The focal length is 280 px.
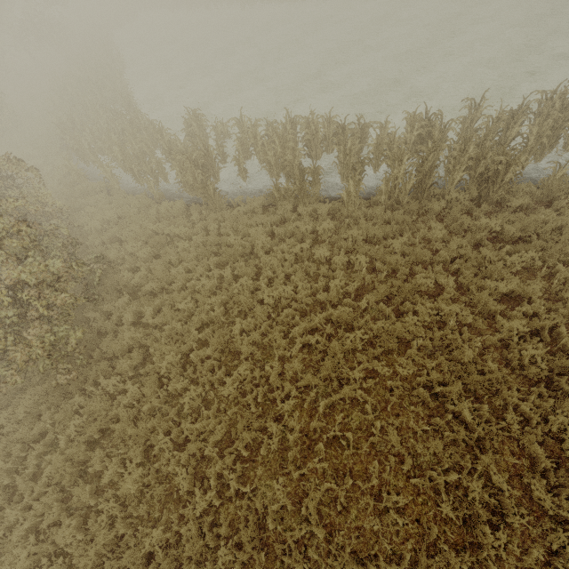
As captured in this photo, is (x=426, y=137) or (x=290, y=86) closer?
(x=426, y=137)

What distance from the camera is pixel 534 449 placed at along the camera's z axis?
545 centimetres

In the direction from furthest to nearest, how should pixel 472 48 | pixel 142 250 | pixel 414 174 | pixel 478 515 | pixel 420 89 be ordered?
pixel 472 48 > pixel 420 89 > pixel 142 250 > pixel 414 174 > pixel 478 515

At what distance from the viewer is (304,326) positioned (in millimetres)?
7688

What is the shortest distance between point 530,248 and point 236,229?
29.5 ft

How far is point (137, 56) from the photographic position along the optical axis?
27922 millimetres

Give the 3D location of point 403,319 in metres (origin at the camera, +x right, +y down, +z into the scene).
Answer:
(3.07, 0.91, 7.35)

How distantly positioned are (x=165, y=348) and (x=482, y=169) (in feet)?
34.4

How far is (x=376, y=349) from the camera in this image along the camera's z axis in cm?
720

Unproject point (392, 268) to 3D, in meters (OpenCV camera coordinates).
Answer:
(3.19, -0.49, 8.39)

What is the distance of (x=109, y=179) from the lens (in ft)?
43.1

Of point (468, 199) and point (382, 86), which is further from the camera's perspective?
point (382, 86)

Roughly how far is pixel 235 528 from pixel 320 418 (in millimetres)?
2719

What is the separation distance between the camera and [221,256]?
9172 mm

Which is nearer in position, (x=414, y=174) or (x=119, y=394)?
(x=119, y=394)

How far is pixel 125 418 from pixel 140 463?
1.11 meters

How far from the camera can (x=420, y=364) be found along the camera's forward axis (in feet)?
22.6

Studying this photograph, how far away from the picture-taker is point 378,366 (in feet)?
22.8

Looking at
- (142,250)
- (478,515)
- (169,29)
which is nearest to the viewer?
(478,515)

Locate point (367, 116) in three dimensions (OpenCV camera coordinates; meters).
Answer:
(4.32, -8.70, 14.77)

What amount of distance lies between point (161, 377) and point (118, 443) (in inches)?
67.9

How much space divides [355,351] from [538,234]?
21.3 ft

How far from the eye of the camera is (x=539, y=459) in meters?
5.44
